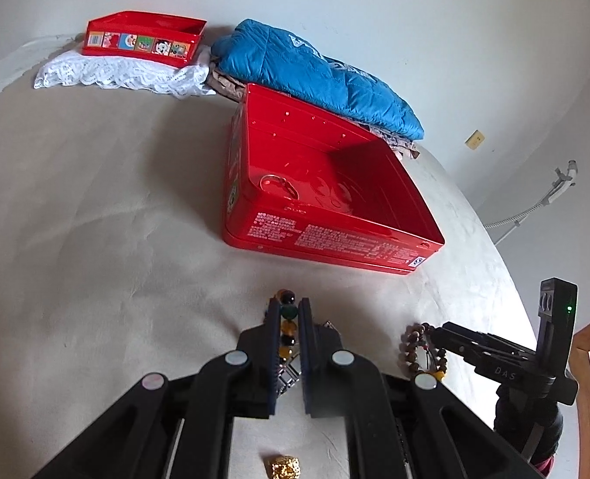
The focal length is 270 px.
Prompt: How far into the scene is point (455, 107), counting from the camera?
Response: 80.3cm

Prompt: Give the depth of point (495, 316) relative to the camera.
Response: 40.4cm

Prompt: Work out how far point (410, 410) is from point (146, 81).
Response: 46.3cm

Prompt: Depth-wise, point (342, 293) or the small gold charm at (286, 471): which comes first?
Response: the small gold charm at (286, 471)

